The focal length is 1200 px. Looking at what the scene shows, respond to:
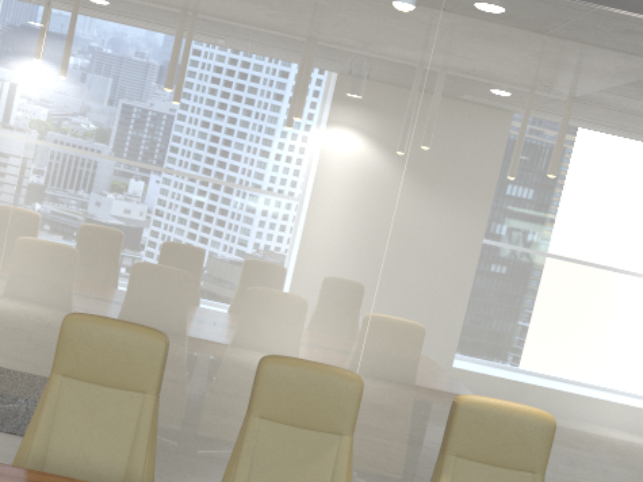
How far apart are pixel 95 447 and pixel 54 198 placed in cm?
212

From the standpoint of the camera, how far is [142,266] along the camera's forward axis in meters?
6.41

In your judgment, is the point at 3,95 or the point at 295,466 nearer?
the point at 295,466

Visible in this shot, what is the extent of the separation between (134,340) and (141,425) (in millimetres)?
336

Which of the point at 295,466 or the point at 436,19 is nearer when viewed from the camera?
the point at 295,466

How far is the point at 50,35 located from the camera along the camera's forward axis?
6326 millimetres

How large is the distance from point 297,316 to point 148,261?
0.85 metres

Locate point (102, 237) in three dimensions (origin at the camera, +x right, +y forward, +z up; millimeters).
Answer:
(-1172, 6389, 19)

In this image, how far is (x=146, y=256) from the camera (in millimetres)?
6411

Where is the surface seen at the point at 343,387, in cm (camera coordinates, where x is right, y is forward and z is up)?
(9, 473, -58)

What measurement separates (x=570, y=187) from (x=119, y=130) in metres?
2.42

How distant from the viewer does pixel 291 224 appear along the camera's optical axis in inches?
254

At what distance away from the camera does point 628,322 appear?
21.7 feet

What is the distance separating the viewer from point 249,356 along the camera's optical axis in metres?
6.47

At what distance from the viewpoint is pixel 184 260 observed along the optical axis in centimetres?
643

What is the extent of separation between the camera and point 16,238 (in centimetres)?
635

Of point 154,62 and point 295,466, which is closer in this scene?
point 295,466

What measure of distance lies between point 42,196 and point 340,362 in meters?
1.83

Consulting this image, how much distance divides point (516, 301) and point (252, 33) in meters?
2.01

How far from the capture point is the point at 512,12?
651 cm

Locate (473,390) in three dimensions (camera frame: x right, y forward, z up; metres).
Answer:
(0.83, 6.58, -0.82)
